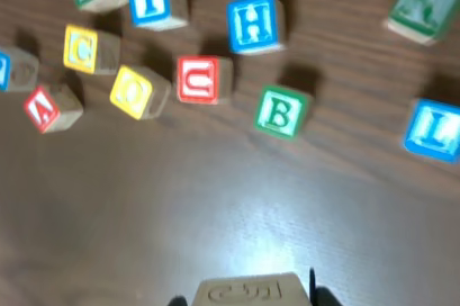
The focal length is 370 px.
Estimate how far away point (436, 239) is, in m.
0.260
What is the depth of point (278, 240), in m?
0.301
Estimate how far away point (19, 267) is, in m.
0.416
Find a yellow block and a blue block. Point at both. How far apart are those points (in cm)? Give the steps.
Yellow block: at (129, 95), depth ≈ 27.5 cm
Blue block: at (442, 122), depth ≈ 21.2 cm
Gap in the image plane ≈ 20.4 cm
Depth gap = 27.5 - 21.2 = 6.3 cm
Straight-line distance = √(gap in the image plane² + depth gap²) = √(20.4² + 6.3²) = 21.4 cm
